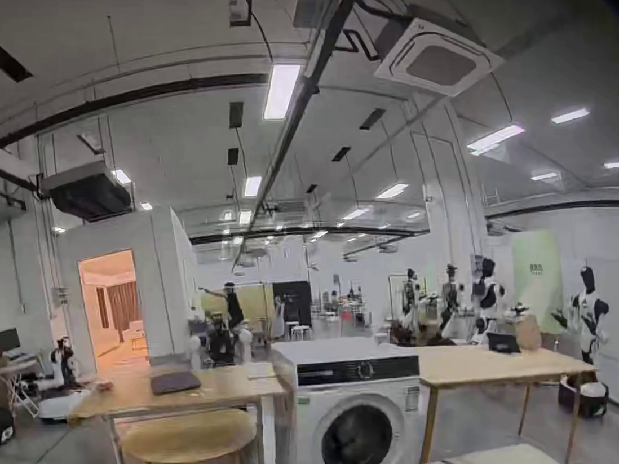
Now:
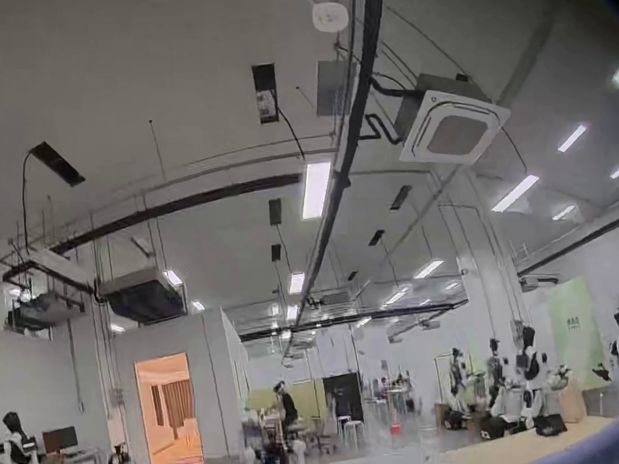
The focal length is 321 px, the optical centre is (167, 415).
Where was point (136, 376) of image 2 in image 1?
[80, 276]
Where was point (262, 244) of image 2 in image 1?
[219, 147]
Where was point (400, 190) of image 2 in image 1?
[373, 112]
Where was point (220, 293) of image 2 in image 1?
[170, 193]
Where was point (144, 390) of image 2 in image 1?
[88, 292]
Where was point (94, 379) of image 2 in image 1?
[36, 279]
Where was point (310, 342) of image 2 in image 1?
[262, 250]
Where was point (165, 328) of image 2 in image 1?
[111, 225]
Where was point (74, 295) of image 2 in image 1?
[15, 192]
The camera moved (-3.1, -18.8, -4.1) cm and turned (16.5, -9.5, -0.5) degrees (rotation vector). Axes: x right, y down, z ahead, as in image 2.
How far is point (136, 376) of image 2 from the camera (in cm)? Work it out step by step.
Match in image 1: (80, 276)
Lens distortion: too large to triangulate
Depth ≈ 658.0 cm
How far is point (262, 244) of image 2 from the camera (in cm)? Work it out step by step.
Match in image 1: (219, 147)
Lens distortion: too large to triangulate
Depth ≈ 734.6 cm
